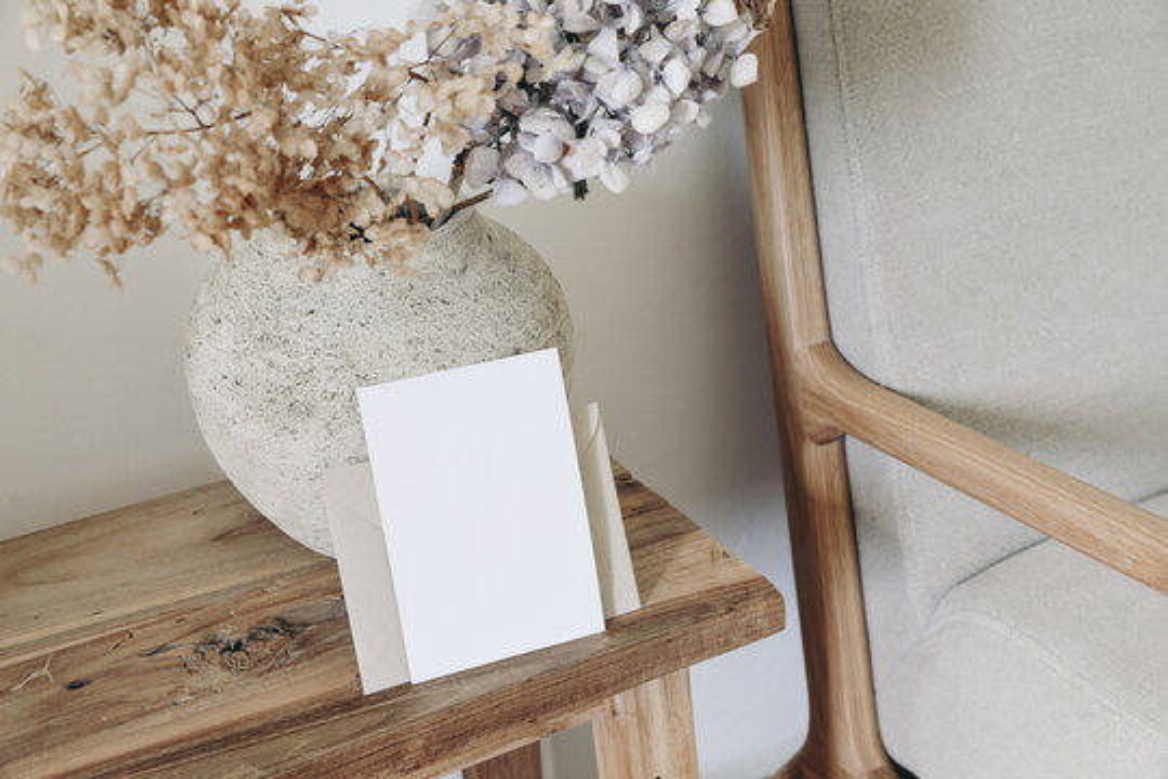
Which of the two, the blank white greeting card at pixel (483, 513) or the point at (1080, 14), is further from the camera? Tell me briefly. The point at (1080, 14) is further.
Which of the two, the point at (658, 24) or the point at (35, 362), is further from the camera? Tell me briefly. The point at (35, 362) is further.
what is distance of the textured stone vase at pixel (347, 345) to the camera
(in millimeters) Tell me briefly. I'd estimate 1004 mm.
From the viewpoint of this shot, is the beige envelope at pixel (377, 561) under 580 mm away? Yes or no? No.
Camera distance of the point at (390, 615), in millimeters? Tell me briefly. Its depth is about 1005 mm.
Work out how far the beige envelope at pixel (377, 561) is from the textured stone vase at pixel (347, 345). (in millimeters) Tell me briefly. That's roughly 136 mm.
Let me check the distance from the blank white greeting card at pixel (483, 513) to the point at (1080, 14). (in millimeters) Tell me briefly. Estimated: 697 mm.
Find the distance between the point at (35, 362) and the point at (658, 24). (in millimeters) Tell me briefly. roughly 575 mm
